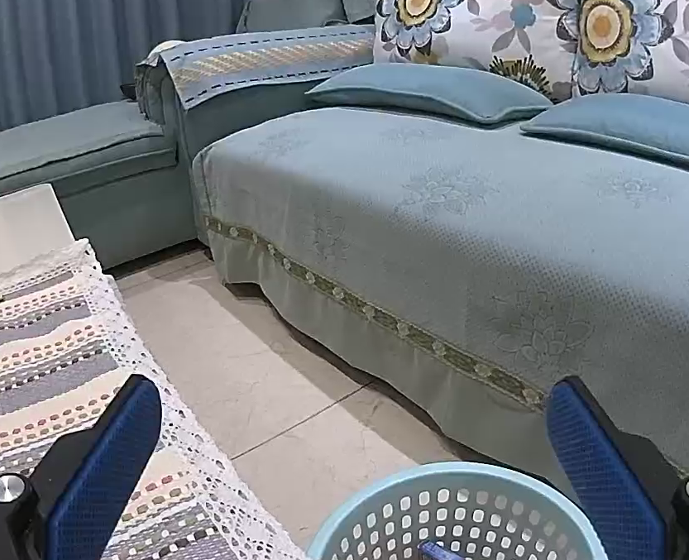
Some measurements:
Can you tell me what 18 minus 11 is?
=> 18 minus 11 is 7.
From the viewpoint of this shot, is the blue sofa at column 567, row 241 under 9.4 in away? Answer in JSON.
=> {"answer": false}
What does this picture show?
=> It shows a covered sofa with cushions, a cloth-covered surface and a plastic basket in a tiled room, with two blue gripper fingers at the edges.
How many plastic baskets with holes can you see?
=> I can see one plastic basket with holes.
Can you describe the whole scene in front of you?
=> I see a living room with a blue-green sofa draped in a cover, with cushions along its back. A surface with a striped, lace-edged cloth is on the left, and a light blue plastic basket with holes sits at the bottom. The floor is pale tile, and there is a blue-grey curtain in the background.
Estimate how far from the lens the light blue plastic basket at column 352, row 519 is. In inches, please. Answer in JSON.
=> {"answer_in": 18.2}
